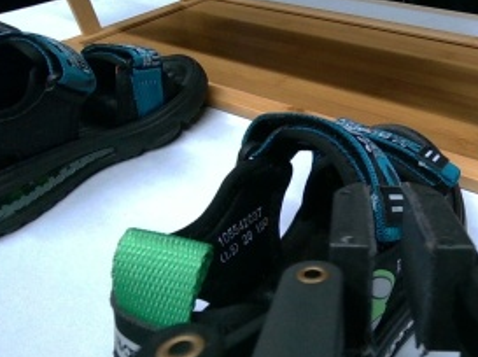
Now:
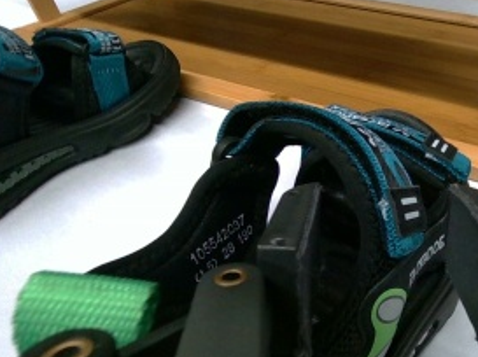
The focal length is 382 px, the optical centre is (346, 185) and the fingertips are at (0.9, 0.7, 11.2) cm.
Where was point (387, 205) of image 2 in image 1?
[377, 199]
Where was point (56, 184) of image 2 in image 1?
[98, 181]
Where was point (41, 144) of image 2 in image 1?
[87, 145]
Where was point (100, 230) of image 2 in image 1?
[134, 221]
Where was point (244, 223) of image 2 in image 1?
[261, 215]
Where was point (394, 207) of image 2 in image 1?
[382, 201]
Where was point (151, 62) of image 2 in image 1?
[182, 74]
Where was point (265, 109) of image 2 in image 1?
[282, 119]
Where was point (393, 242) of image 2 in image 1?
[380, 229]
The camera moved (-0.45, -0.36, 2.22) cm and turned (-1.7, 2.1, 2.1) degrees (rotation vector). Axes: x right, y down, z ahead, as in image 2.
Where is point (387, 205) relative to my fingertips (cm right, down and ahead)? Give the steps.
In image 1: (377, 199)
Lens distortion: small
Without the rotation = (377, 199) rotated by (1.7, -2.1, -2.1) degrees = (363, 187)
Parallax in x = 363 - 387 = -24 px
Pixels from centre = 363 - 346 = 17 px
Depth = (focal length × move right - pixels from centre × move ahead) / parallax = (382 × (-0.45) - 17 × 2.22) / (-24) = (-171.9 - 37.74) / (-24) = -209.64 / (-24) = 8.7 cm
Right of the camera = (x - centre x) × depth / focal length = (387 - 346) × 8.7 / 382 = 0.9 cm
Down from the camera = (y - centre y) × depth / focal length = (205 - 185) × 8.7 / 382 = 0.5 cm
From the fingertips = (right, down, depth) - fingertips = (0.9, 0.5, 8.7) - (0.9, 0.7, 11.2) = (0.0, -0.2, -2.5) cm
Is that point where the fingertips would close? yes
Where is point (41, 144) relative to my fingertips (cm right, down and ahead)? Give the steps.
In image 1: (87, 145)
Lens distortion: small
Without the rotation = (87, 145) rotated by (1.7, -2.1, -2.1) degrees = (64, 142)
Parallax in x = 64 - 41 = 23 px
Pixels from centre = 64 - 346 = -282 px
Depth = (focal length × move right - pixels from centre × move ahead) / parallax = (382 × (-0.45) - (-282) × 2.22) / 23 = (-171.9 - (-626.04)) / 23 = 454.14 / 23 = 19.7 cm
Right of the camera ≈ -15.9 cm
Down from the camera ≈ -2.1 cm
From the fingertips = (right, down, depth) - fingertips = (-15.9, -2.1, 19.7) - (0.9, 0.7, 11.2) = (-16.8, -2.8, 8.5) cm
Is that point where the fingertips would close? no
